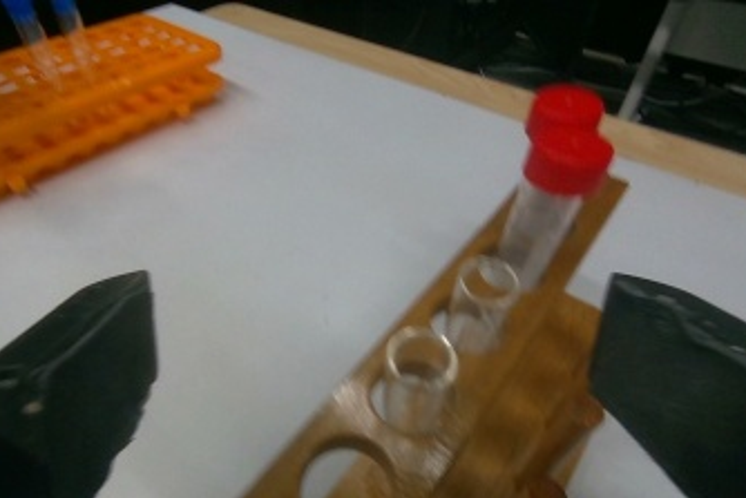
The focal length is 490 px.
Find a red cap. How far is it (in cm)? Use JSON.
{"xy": [572, 155], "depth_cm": 12.5}
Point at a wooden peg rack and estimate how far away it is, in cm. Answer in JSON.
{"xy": [470, 479], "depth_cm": 18.2}
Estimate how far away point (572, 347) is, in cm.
22.0
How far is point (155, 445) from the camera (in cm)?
20.9
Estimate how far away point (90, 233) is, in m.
0.31
